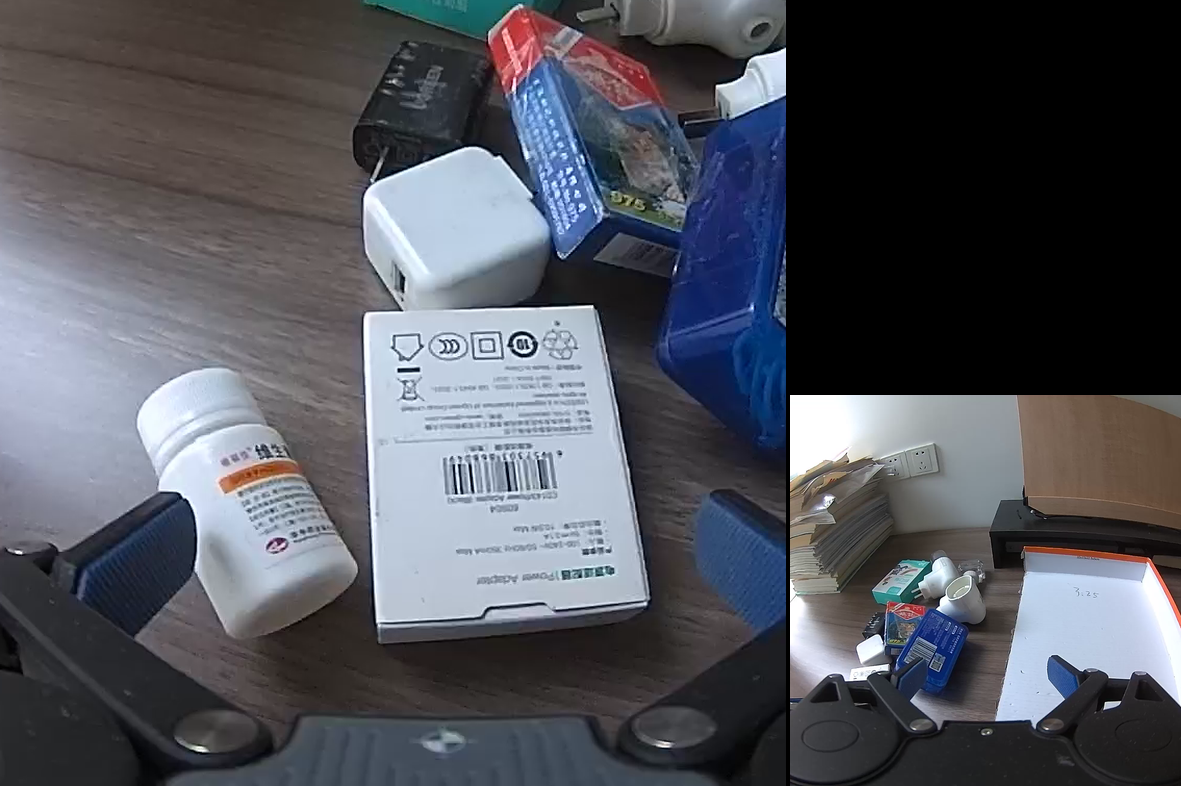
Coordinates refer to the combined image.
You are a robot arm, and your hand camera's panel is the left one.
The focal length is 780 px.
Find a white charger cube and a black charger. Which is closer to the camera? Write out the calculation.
White charger cube: at (453, 231), depth ≈ 20.3 cm
Black charger: at (422, 112), depth ≈ 23.4 cm
Comparison: 20.3 < 23.4
Answer: white charger cube
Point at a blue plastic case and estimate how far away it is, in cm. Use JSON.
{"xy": [775, 278], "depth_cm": 17.1}
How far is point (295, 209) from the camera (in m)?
0.238
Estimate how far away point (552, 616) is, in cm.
15.1
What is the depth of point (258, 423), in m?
0.172
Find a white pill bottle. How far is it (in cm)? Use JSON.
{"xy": [245, 507], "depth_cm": 15.5}
